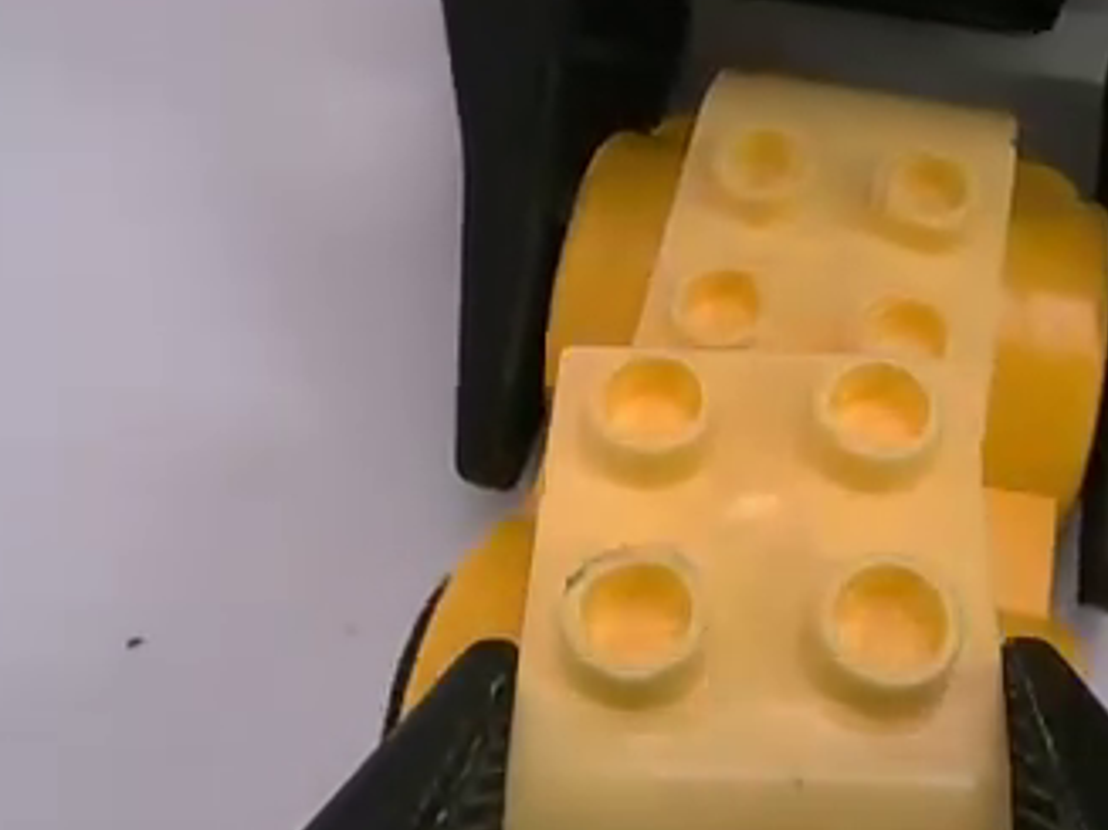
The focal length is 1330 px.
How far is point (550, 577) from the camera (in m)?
0.09
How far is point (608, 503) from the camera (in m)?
0.09
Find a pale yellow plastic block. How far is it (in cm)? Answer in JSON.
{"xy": [757, 780], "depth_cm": 8.1}
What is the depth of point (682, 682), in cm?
8.4
